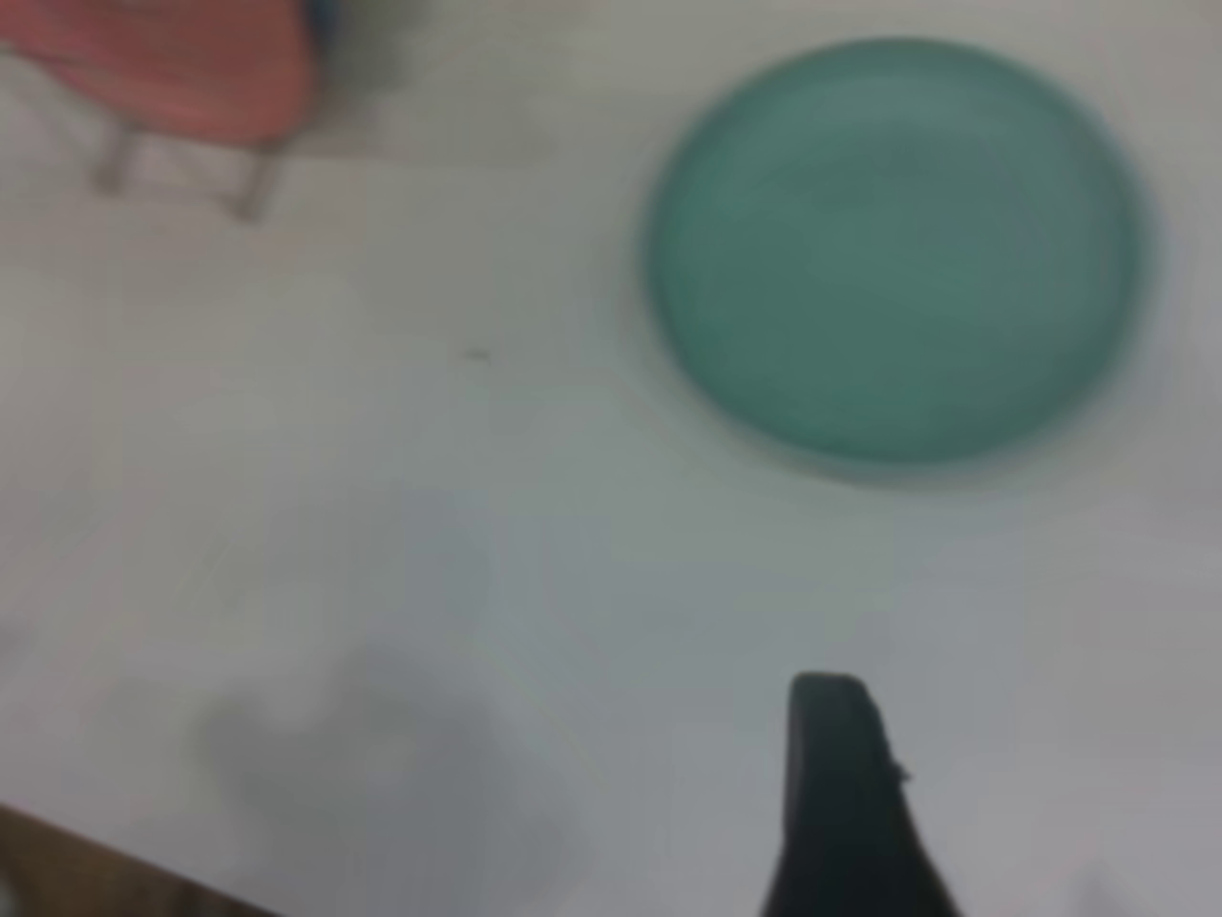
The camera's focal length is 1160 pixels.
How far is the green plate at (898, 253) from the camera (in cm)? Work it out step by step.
Real size ≈ 19.9 cm
Opposite edges: (648, 251), (1144, 251)
Size in pixels = 1144 - 648 = 496 px
Distance = focal length * real size / size in pixels = 1160 * 19.9 / 496 = 46.5 cm
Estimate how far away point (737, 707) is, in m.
0.43
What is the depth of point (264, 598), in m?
0.49
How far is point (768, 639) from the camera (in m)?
0.44
